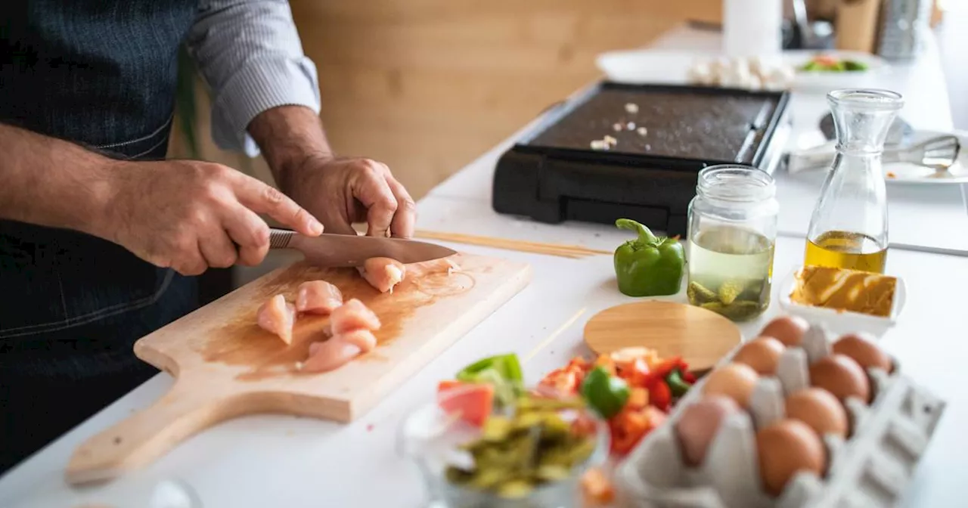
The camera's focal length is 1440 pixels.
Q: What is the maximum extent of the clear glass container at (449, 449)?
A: Approximately 0.16 metres
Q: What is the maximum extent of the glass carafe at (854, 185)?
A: Approximately 0.19 metres
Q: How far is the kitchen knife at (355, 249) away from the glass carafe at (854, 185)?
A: Approximately 0.54 metres
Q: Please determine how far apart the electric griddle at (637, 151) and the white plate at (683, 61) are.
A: Approximately 0.71 metres
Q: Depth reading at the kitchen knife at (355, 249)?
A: Approximately 1.57 metres
